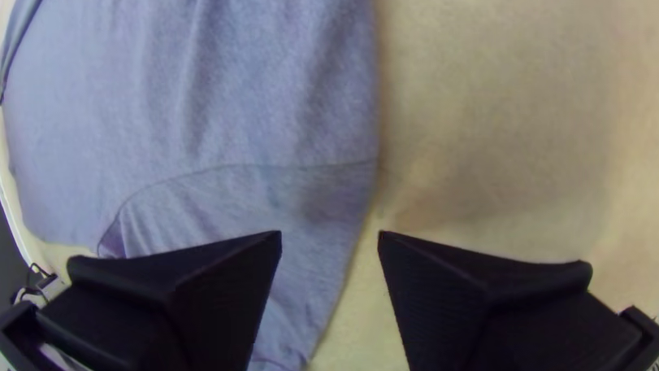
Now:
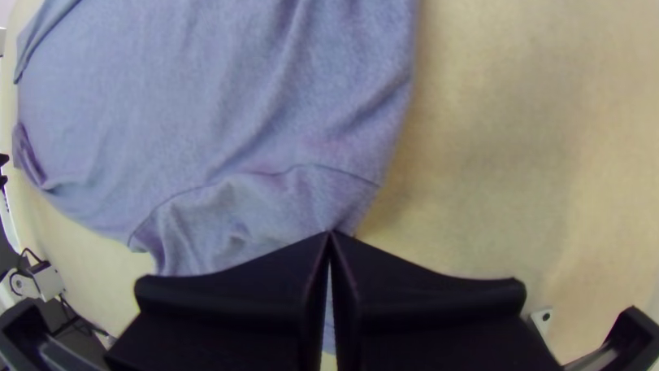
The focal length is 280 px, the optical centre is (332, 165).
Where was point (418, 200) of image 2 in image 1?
[397, 175]
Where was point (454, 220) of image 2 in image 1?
[453, 200]
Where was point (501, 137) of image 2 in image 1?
[512, 76]
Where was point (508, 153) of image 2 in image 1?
[523, 98]
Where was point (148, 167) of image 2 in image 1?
[100, 165]
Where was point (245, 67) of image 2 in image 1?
[166, 34]
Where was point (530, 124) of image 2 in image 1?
[550, 56]
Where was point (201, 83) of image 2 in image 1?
[129, 63]
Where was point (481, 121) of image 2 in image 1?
[479, 53]
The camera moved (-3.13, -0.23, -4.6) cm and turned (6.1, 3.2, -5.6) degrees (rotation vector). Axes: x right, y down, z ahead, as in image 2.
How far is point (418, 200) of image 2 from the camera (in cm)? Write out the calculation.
Same point in image 1: (397, 175)
Lens distortion: small
With the camera's turn undone = (397, 175) rotated by (-6.1, -3.2, 5.6) degrees = (379, 210)
Parallax in x = 379 − 418 = -39 px
Pixels from centre = 379 − 332 = 47 px
Depth = (focal length × move right − pixels from centre × move ahead) / parallax = (280 × (-3.13) − 47 × (-4.6)) / (-39) = (-876.4 − (-216.2)) / (-39) = -660.2 / (-39) = 16.9 cm
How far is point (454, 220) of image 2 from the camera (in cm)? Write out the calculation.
Same point in image 1: (453, 200)
Lens distortion: too large to triangulate
Depth ≈ 15.8 cm
